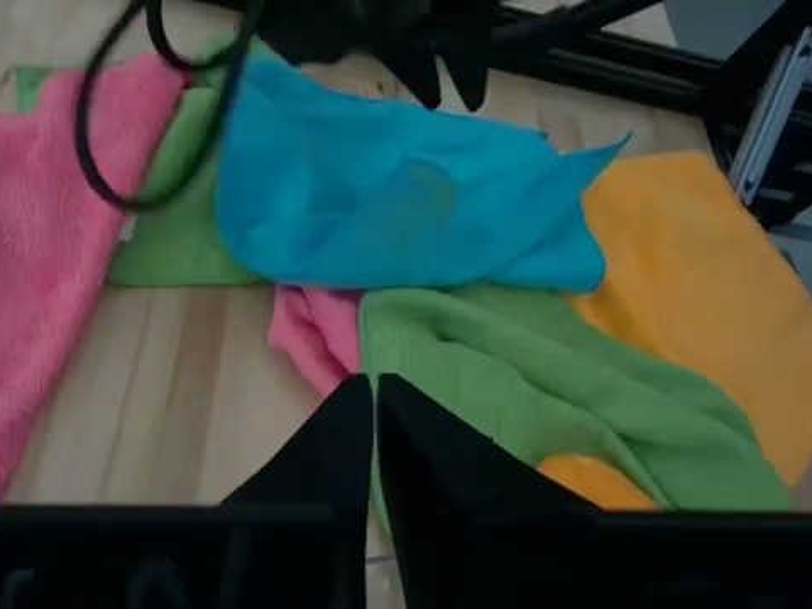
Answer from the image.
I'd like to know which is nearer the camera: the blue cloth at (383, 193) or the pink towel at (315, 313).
Between the blue cloth at (383, 193) and the pink towel at (315, 313), the one that comes first in depth is the pink towel.

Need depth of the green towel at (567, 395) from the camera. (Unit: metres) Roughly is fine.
Looking through the camera, the green towel at (567, 395) is about 0.34 m away.

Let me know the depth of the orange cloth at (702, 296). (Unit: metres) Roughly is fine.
From the viewpoint of this photo, the orange cloth at (702, 296) is 0.44 m away.

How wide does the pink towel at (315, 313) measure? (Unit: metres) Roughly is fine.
The true width of the pink towel at (315, 313) is 0.05 m.

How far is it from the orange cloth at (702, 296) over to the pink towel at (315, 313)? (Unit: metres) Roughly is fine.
Straight-line distance, the orange cloth at (702, 296) to the pink towel at (315, 313): 0.33 m.

